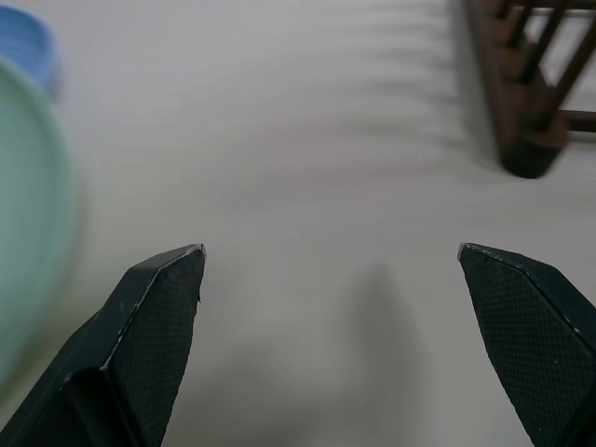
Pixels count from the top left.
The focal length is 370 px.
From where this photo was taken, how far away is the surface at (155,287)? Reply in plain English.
The estimated depth of the surface at (155,287) from the camera is 7.1 centimetres.
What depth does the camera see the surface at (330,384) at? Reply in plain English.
In camera coordinates, the surface at (330,384) has a depth of 10.9 centimetres.
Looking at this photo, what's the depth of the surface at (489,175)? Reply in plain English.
The surface at (489,175) is at a depth of 16.4 centimetres.
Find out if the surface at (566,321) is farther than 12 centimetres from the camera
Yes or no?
No
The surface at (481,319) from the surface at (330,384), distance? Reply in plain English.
Going straight from the surface at (481,319) to the surface at (330,384) covers 4.7 centimetres.
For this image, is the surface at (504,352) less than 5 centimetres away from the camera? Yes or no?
No
